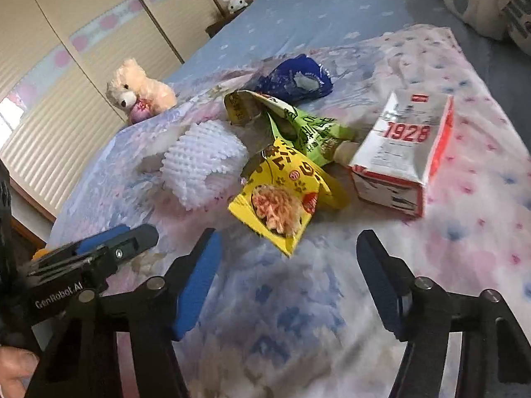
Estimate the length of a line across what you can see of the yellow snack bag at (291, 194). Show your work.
Physical size: about 5.1 cm
Edge pixels: (261, 235), (315, 164)
Size in pixels = sqrt((315 - 261)^2 + (235 - 164)^2) = 89 px
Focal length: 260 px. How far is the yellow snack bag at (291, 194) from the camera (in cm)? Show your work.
Distance = focal length * physical size / size in pixels = 260 * 5.1 / 89 = 14.9 cm
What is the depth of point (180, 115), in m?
0.418
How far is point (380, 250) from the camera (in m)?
0.094
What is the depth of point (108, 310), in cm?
5.9
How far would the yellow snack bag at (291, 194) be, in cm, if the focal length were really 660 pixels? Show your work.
Distance = focal length * physical size / size in pixels = 660 * 5.1 / 89 = 37.8 cm
